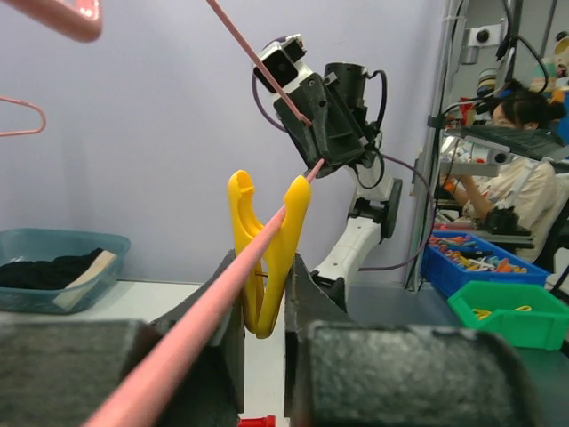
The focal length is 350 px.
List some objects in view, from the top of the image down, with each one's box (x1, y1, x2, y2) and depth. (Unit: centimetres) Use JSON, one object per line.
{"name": "red plastic object", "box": [434, 222, 476, 230], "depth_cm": 135.8}
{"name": "blue plastic bin", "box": [0, 229, 131, 314], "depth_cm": 85.4}
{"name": "blue plastic bin", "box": [421, 231, 549, 297], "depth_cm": 82.2}
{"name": "black cloth", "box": [0, 248, 102, 290], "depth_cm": 71.6}
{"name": "green plastic bin", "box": [448, 281, 569, 350], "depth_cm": 62.3}

